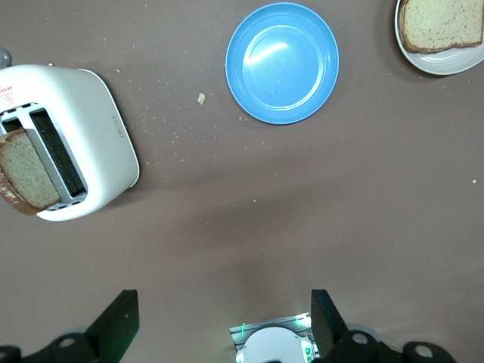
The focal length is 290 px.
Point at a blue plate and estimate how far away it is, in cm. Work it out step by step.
Location: (283, 57)
Edges: (225, 63), (338, 63)
Apparent size = 338 − 225 = 113 px
Actual size ≈ 19.9 cm
Distance from the camera = focal length × actual size ÷ apparent size = 290 × 19.9 ÷ 113 = 51.1 cm
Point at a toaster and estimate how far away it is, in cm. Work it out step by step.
Location: (64, 106)
Edges: (33, 65), (98, 209)
Apparent size = √((98 − 33)² + (209 − 65)²) = 158 px
Actual size ≈ 21.3 cm
Distance from the camera = focal length × actual size ÷ apparent size = 290 × 21.3 ÷ 158 = 39.1 cm
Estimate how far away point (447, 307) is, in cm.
69.2
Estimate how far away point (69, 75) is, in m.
0.432
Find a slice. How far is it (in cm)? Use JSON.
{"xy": [27, 188], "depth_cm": 37.5}
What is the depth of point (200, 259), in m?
0.649
